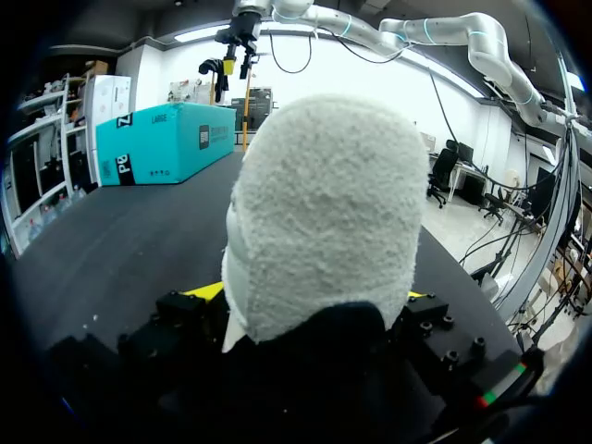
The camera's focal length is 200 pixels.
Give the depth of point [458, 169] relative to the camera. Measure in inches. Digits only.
104.2
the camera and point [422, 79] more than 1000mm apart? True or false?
True.
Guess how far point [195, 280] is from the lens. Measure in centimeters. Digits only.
12.9
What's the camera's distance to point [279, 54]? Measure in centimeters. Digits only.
220.7
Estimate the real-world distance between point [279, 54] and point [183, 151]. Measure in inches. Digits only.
120.2
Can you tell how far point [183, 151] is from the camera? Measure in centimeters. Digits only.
31.3
